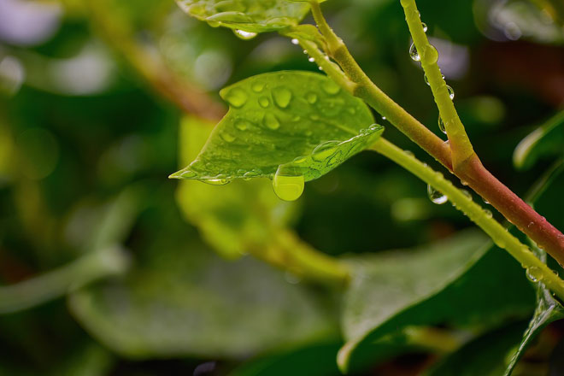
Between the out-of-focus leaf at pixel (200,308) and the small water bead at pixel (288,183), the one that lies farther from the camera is the out-of-focus leaf.
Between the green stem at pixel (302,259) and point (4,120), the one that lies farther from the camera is point (4,120).
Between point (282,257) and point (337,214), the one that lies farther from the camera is point (337,214).
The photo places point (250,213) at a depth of 158 mm.
